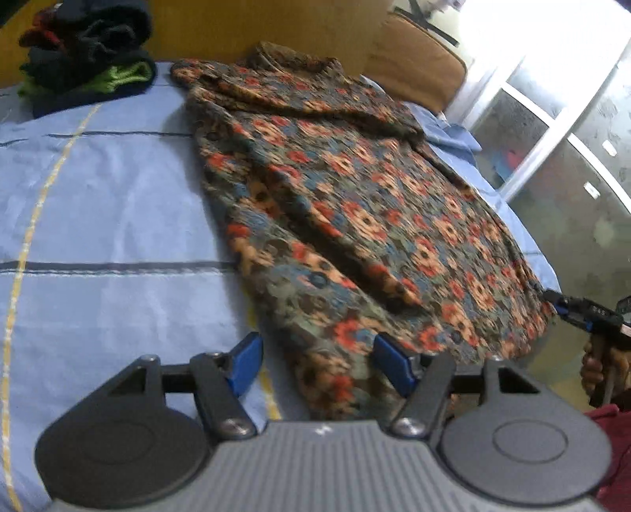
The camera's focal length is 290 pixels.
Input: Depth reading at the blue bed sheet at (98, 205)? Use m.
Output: 0.155
